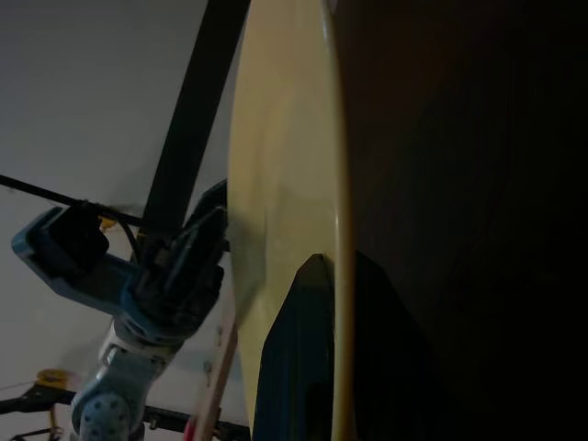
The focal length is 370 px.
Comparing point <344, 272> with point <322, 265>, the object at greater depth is point <322, 265>.
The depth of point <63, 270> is 11 inches.
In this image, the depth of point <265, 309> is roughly 8 inches.
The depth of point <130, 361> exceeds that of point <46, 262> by 2 inches.
